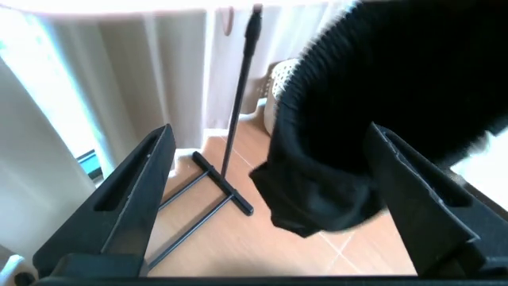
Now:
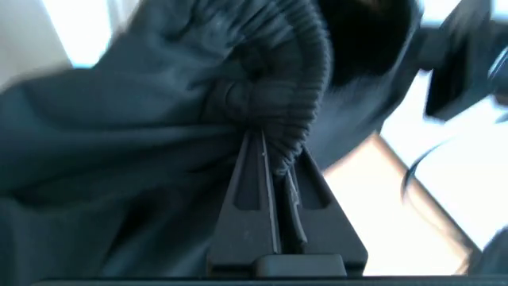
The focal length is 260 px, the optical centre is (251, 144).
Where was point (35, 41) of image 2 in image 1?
out of view
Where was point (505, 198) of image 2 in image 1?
out of view
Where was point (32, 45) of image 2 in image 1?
out of view
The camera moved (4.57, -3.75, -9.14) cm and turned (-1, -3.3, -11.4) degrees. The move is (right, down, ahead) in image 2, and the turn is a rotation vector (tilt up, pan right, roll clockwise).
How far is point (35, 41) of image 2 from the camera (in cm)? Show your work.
In image 1: out of view, so can't triangulate
Depth ≈ 54.6 cm
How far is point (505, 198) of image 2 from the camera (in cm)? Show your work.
In image 1: out of view, so can't triangulate
Depth ≈ 122.7 cm
